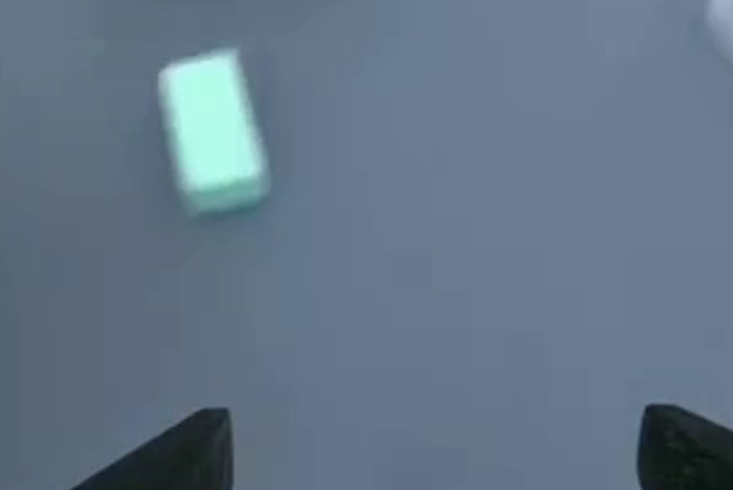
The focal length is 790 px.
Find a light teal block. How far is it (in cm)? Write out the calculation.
Location: (210, 115)
Edge pixels: (172, 144), (254, 123)
Apparent size = sqrt((254 - 172)**2 + (144 - 123)**2) = 85 px
True size ~ 3.1 cm
Depth = focal length * true size / apparent size = 790 * 3.1 / 85 = 28.8 cm
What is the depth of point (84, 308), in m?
0.277
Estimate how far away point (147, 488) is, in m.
0.078
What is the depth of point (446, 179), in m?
0.297
